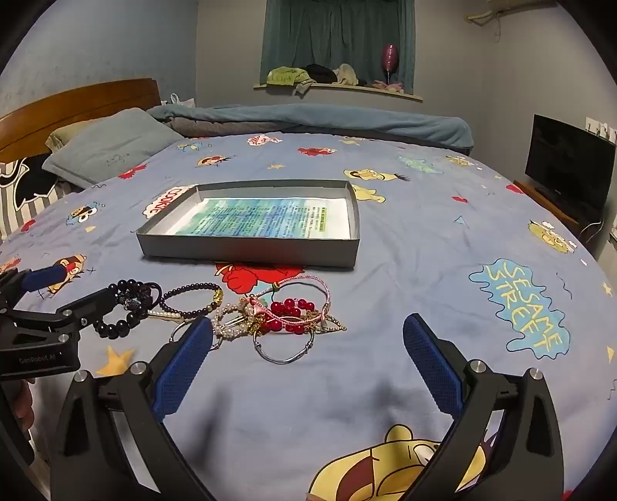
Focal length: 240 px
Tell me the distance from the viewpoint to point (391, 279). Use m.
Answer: ~0.240m
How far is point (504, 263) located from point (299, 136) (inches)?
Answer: ~38.2in
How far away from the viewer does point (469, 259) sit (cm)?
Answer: ~26.0cm
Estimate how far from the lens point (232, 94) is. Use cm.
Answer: ~191.1cm
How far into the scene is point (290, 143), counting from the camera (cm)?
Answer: ~86.5cm
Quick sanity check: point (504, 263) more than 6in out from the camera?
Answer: yes
